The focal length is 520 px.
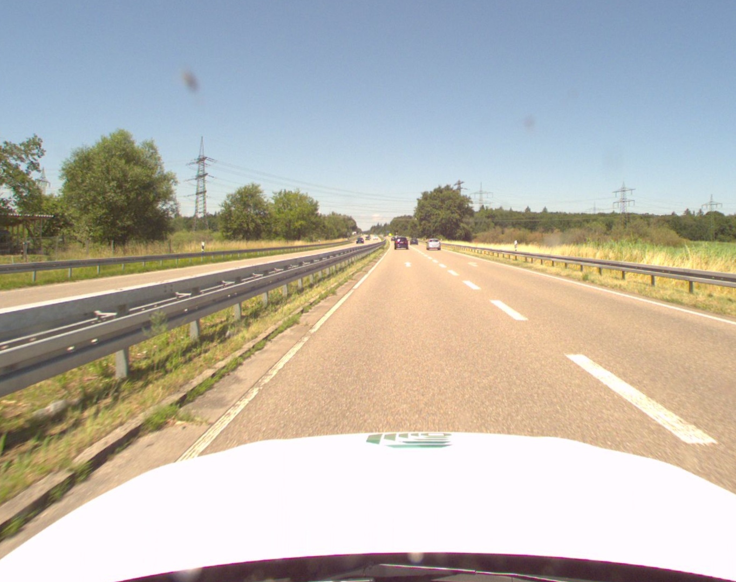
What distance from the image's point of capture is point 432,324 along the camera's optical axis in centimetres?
926

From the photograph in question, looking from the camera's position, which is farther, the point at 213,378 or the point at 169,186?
the point at 169,186

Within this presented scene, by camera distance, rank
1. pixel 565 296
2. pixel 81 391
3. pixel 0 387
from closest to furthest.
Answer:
1. pixel 0 387
2. pixel 81 391
3. pixel 565 296

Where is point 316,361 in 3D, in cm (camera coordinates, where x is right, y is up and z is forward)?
(-62, -85, 671)

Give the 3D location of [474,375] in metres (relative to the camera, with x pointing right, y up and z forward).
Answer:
(1.19, -0.90, 5.85)

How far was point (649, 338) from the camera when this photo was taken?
25.3 feet

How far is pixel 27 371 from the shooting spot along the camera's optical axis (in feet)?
13.3

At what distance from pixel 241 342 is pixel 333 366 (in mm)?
1812

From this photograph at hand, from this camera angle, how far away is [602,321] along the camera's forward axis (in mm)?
9309

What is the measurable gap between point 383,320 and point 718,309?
6915 mm

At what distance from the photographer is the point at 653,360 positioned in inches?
251

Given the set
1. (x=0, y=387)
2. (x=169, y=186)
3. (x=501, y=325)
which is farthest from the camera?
(x=169, y=186)

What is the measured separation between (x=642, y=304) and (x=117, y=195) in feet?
143

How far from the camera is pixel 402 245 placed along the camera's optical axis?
69.7 meters

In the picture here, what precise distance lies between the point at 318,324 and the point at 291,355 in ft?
8.21

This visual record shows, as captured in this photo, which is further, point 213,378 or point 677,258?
point 677,258

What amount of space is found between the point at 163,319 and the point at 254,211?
7449 centimetres

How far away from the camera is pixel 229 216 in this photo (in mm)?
78938

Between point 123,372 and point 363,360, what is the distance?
8.78ft

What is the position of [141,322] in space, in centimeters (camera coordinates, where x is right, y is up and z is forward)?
(-233, -30, 568)

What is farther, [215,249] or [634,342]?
[215,249]

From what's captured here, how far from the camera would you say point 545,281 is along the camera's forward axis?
18160mm

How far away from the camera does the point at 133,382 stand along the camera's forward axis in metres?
5.62
